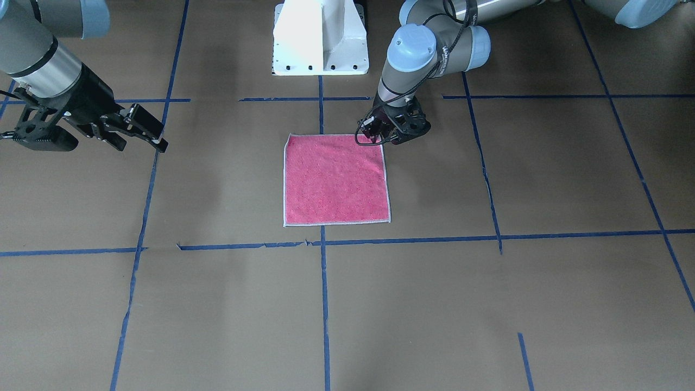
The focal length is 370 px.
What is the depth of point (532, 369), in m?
0.747
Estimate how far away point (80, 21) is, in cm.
57.0
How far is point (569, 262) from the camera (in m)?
0.843
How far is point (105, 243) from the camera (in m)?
0.812
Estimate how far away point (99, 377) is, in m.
0.706
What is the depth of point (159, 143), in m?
0.629
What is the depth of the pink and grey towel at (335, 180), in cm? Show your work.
Actual span ≈ 24.9 cm
Opposite edges: (283, 180), (387, 180)
Apparent span = 387 - 283 = 104 px
Depth = focal length · actual span / apparent span = 370 · 24.9 / 104 = 88.6 cm
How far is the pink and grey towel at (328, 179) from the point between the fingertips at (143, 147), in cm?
39.3
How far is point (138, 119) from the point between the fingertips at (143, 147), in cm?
11.3
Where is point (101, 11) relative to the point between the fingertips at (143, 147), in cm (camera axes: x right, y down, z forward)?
-2.4, -20.4, -7.7
